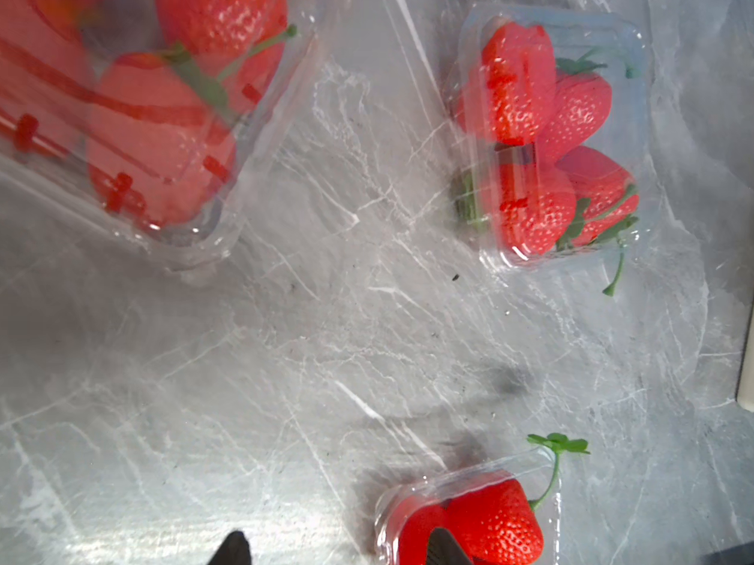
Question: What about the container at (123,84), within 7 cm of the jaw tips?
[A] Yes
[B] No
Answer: B

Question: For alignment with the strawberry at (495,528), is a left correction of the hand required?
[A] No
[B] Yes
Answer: A

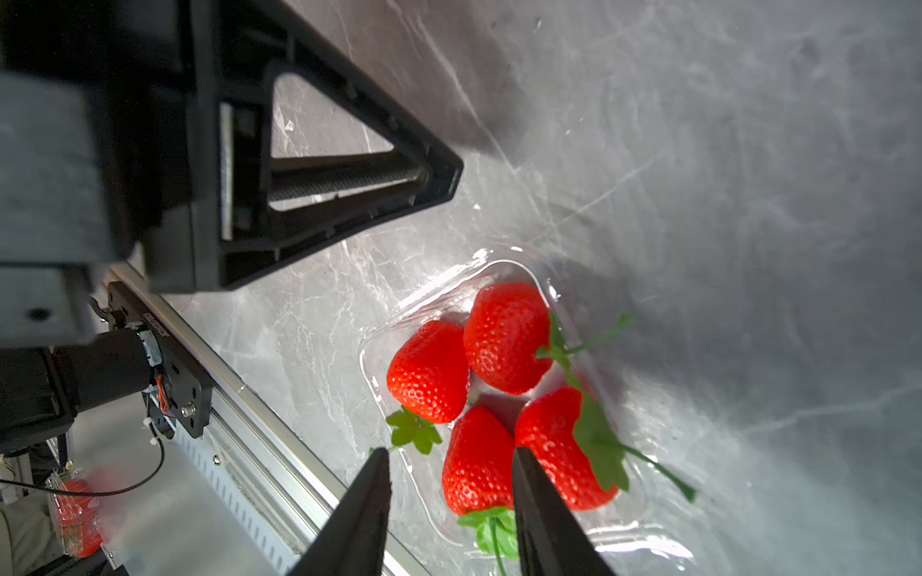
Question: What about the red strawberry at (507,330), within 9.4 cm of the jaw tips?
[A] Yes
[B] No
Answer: A

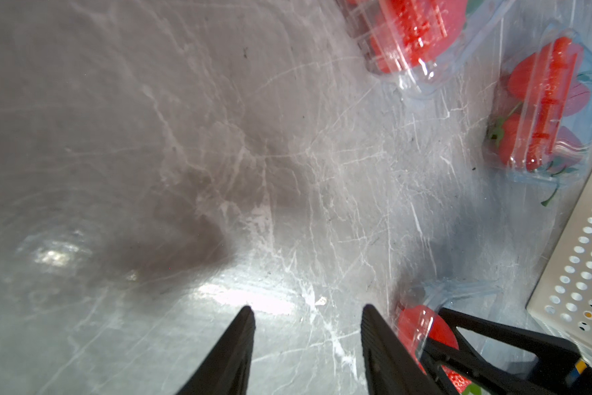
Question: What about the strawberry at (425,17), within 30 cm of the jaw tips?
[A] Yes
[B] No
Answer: A

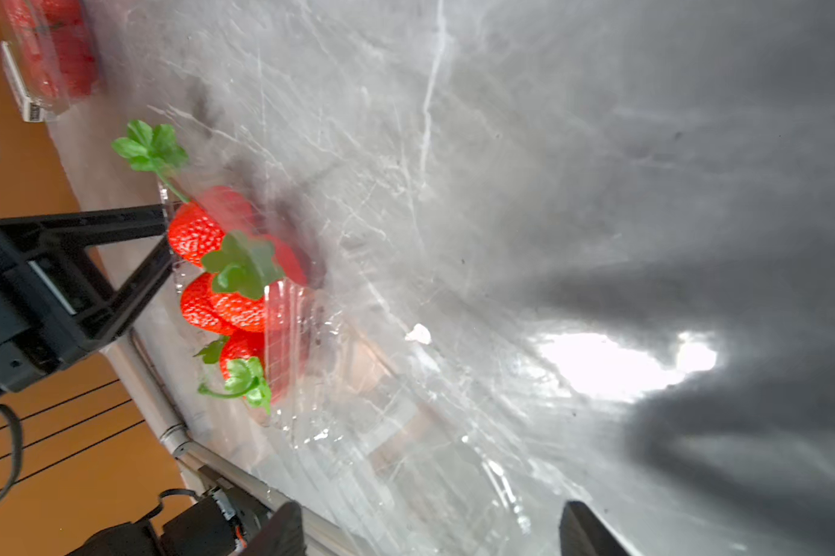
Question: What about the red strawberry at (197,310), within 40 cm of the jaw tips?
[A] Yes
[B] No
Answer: A

